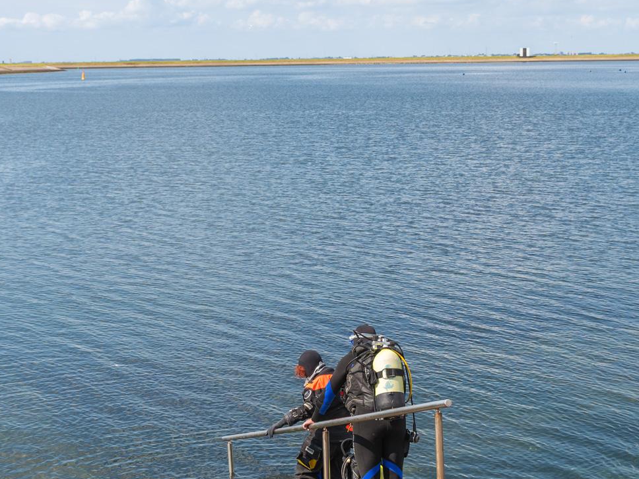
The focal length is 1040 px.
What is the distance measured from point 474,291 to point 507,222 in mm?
9866

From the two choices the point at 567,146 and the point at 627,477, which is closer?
the point at 627,477

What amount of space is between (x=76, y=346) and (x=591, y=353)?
9293 millimetres

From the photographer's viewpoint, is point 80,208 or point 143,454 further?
point 80,208

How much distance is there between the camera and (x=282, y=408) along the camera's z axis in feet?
51.6

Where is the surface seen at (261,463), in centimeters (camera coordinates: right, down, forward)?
(-78, 299, 1384)

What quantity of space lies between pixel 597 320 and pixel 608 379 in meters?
3.75

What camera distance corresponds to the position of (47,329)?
20671 mm

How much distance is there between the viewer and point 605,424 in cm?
1467

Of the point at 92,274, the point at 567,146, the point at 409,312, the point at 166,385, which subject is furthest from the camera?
the point at 567,146

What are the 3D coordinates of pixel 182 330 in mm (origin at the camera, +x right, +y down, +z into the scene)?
(-2634, 1775, 20333)

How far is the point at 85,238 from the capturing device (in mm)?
30940

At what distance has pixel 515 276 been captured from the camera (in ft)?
78.7

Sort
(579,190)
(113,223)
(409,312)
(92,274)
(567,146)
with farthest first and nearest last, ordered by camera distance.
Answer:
(567,146)
(579,190)
(113,223)
(92,274)
(409,312)

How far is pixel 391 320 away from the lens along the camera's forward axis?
20349mm

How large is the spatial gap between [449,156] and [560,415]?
4017cm

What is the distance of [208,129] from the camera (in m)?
79.2

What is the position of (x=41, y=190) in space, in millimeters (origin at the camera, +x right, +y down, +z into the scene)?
(-11076, -1931, 42857)

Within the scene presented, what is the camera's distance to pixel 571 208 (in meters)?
34.6

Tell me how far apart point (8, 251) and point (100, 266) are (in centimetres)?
381

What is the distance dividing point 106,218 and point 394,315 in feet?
54.5

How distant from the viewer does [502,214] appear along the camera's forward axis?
1321 inches

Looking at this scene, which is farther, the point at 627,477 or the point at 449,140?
the point at 449,140
